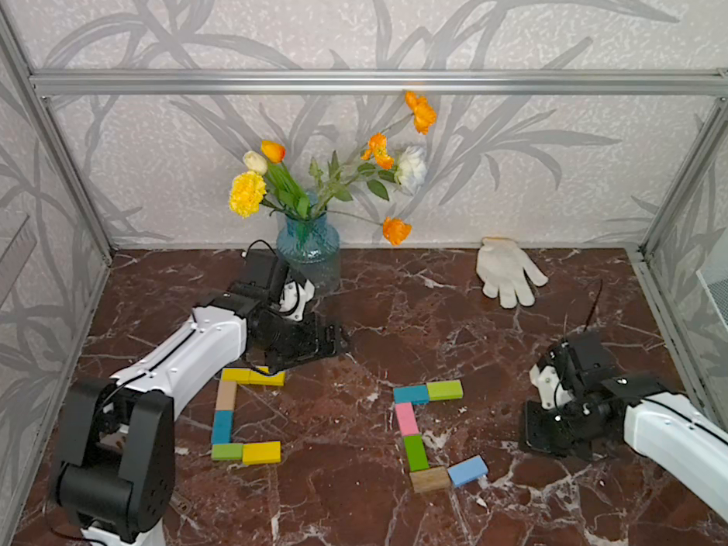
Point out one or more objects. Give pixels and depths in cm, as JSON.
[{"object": "beige wooden block", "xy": [225, 402], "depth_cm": 99.2}, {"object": "brown wooden block", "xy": [432, 479], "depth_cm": 89.5}, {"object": "pink block", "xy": [408, 422], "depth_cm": 96.3}, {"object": "white work glove", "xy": [502, 267], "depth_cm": 119.6}, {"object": "artificial flower bouquet", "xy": [269, 184], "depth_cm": 102.1}, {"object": "blue glass vase", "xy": [307, 250], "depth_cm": 106.7}]
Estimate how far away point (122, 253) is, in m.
1.24
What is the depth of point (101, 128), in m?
1.04
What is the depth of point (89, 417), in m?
0.50
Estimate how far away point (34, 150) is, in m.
1.01
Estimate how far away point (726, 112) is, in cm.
99.1
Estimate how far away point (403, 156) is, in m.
0.99
